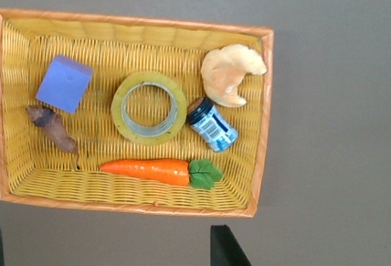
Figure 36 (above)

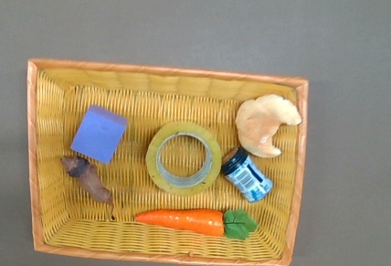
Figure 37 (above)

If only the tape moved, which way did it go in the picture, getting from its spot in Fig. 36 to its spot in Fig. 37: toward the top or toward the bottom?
toward the bottom
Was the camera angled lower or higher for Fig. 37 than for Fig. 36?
higher
